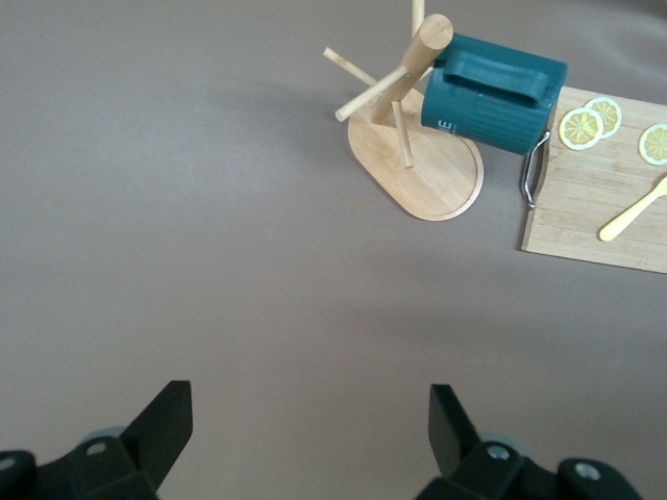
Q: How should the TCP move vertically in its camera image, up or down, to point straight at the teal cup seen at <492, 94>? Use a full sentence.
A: Going by the hand-eye camera, the hand must shift toward the teal cup seen at <492, 94> up.
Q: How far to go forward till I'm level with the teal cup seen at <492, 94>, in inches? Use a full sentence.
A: Projected onto the approach axis, the distance from the fingertips to the teal cup seen at <492, 94> comes to 6.4 inches.
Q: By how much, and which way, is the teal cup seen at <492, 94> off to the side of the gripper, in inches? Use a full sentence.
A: Relative to the jaws, the side-to-side position of the teal cup seen at <492, 94> is 5.2 inches right.
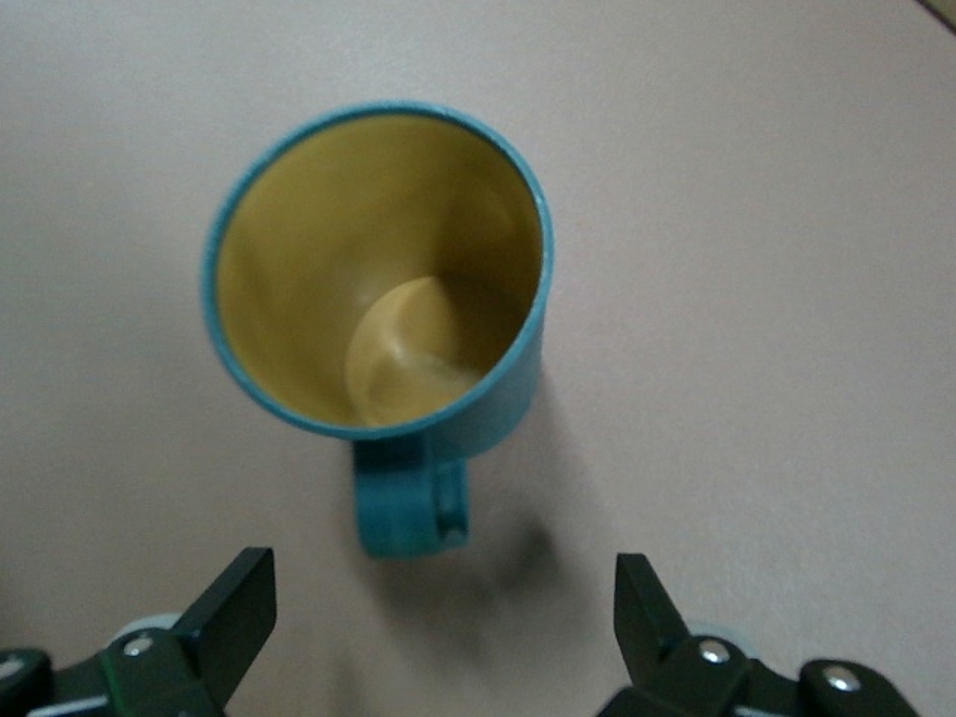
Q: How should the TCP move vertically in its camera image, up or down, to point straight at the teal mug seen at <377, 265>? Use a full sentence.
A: Going by the hand-eye camera, the hand must shift toward the teal mug seen at <377, 265> up.
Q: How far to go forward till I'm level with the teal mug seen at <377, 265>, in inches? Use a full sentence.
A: Projected onto the approach axis, the distance from the fingertips to the teal mug seen at <377, 265> comes to 1.9 inches.
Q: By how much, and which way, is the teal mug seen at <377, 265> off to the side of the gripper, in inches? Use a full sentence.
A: Relative to the jaws, the side-to-side position of the teal mug seen at <377, 265> is 1.1 inches left.
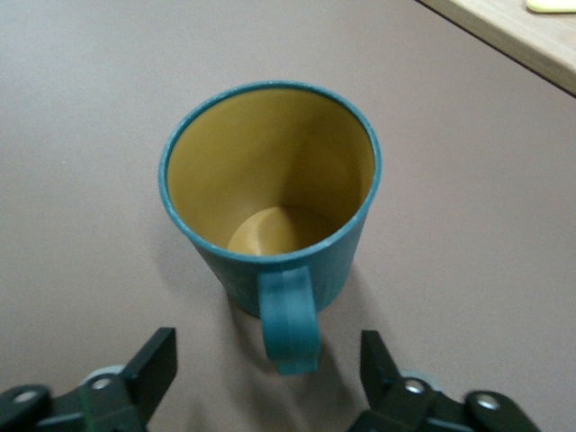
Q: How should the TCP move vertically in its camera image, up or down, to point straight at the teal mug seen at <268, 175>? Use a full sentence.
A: Going by the hand-eye camera, the hand must shift toward the teal mug seen at <268, 175> up.
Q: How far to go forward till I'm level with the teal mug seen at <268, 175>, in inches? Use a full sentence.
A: Projected onto the approach axis, the distance from the fingertips to the teal mug seen at <268, 175> comes to 1.5 inches.
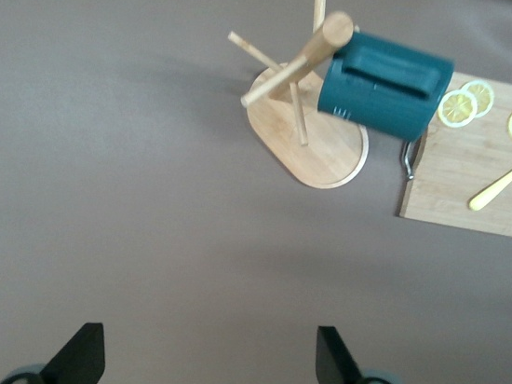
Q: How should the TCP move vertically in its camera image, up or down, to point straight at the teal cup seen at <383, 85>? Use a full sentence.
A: Going by the hand-eye camera, the hand must shift toward the teal cup seen at <383, 85> up.
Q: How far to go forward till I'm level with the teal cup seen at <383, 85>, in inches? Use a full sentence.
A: Projected onto the approach axis, the distance from the fingertips to the teal cup seen at <383, 85> comes to 6.0 inches.
